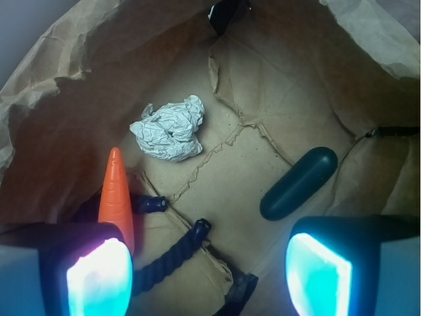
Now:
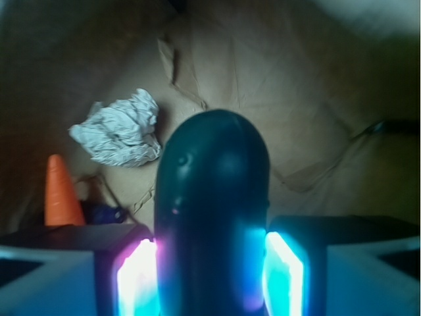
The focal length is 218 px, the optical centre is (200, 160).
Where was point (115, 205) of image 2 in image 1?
[156, 195]
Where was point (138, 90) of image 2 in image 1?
[191, 96]
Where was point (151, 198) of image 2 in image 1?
[189, 189]
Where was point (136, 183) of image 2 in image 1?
[175, 176]
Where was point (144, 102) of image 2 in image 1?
[195, 106]
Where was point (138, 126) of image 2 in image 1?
[191, 125]
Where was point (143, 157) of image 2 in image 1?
[190, 152]
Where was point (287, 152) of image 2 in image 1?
[304, 151]
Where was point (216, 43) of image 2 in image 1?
[249, 62]
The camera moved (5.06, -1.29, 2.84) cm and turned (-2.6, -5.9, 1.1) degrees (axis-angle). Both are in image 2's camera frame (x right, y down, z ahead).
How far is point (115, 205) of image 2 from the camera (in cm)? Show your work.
In image 1: (156, 195)
Lens distortion: small
With the camera's turn undone = (156, 195) rotated by (2.6, 5.9, -1.1) degrees = (180, 185)
Disparity in x = 180 - 115 = 65 px
Pixels from centre = 180 - 200 = -20 px
Depth = (focal length * move right - pixels from centre * move ahead) / disparity = (218 * 5.06 - (-20) * 2.84) / 65 = (1103.08 - (-56.8)) / 65 = 1159.88 / 65 = 17.8 cm
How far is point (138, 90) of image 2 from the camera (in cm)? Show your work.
In image 1: (191, 96)
Lens distortion: small
With the camera's turn undone = (191, 96) rotated by (2.6, 5.9, -1.1) degrees = (212, 85)
Disparity in x = 212 - 138 = 74 px
Pixels from centre = 212 - 200 = 12 px
Depth = (focal length * move right - pixels from centre * move ahead) / disparity = (218 * 5.06 - 12 * 2.84) / 74 = (1103.08 - 34.08) / 74 = 1069 / 74 = 14.4 cm
